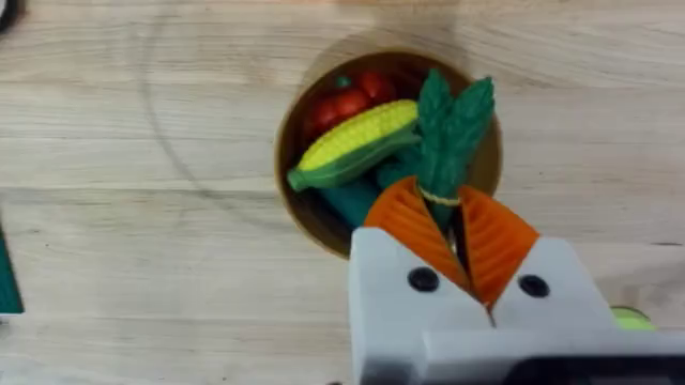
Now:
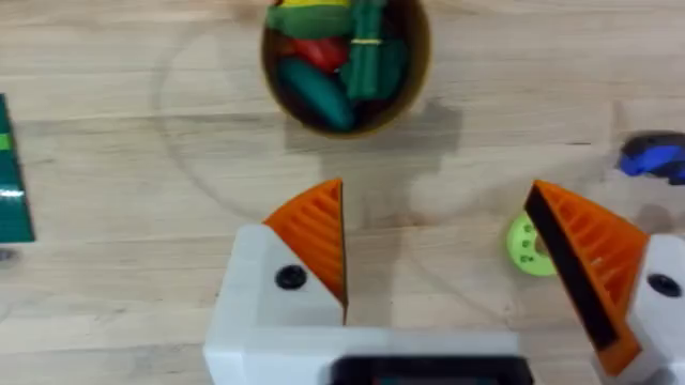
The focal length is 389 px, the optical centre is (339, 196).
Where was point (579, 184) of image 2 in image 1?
[661, 289]
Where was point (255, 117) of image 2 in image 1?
[269, 195]
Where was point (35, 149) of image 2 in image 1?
[21, 218]
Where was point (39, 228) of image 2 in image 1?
[26, 299]
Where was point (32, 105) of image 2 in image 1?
[15, 171]
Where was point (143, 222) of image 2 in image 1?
[141, 300]
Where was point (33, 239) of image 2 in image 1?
[22, 310]
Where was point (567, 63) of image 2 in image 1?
[667, 149]
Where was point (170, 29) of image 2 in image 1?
[171, 92]
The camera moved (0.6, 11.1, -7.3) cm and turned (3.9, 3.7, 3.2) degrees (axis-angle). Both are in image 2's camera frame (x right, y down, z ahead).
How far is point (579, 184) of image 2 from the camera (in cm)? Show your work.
In image 1: (661, 289)
Lens distortion: small
With the camera's turn undone = (661, 289) rotated by (-3.9, -3.7, -3.2) degrees = (631, 295)
Disparity in y = 295 − 184 = 111 px
Pixels from centre = 295 − 196 = 99 px
Depth = (focal length × move down − pixels from centre × move ahead) ÷ disparity = (389 × 11.1 − 99 × (-7.3)) ÷ 111 = (4317.9 − (-722.7)) ÷ 111 = 5040.6 ÷ 111 = 45.4 cm
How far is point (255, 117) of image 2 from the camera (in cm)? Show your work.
In image 1: (269, 195)
Lens distortion: small
With the camera's turn undone = (269, 195) rotated by (-3.9, -3.7, -3.2) degrees = (243, 226)
Disparity in y = 226 − 117 = 109 px
Pixels from centre = 226 − 196 = 30 px
Depth = (focal length × move down − pixels from centre × move ahead) ÷ disparity = (389 × 11.1 − 30 × (-7.3)) ÷ 109 = (4317.9 − (-219)) ÷ 109 = 4536.9 ÷ 109 = 41.6 cm
